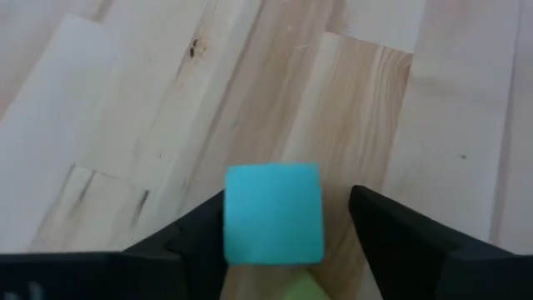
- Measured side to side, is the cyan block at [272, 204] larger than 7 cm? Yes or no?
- no
